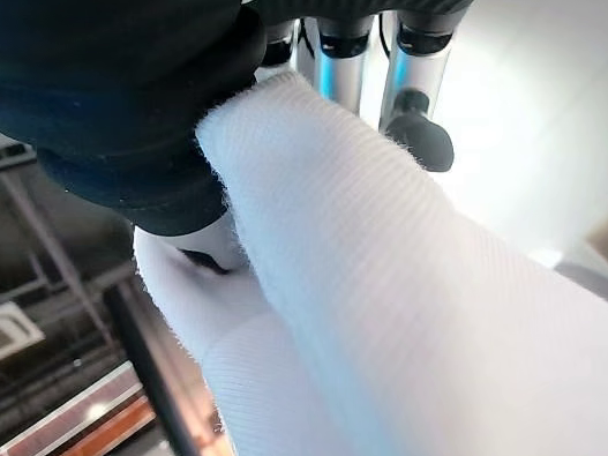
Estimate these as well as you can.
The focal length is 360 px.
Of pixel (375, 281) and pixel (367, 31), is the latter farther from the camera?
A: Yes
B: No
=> A
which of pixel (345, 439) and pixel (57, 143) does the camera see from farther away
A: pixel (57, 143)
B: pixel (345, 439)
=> B
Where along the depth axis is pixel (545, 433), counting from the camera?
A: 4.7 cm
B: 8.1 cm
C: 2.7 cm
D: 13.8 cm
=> B
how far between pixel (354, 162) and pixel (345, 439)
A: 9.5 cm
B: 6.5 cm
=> B
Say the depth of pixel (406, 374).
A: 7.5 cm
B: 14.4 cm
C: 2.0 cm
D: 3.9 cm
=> A
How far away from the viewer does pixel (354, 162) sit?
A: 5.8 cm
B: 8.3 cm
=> B
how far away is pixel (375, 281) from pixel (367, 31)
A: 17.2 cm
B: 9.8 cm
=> B
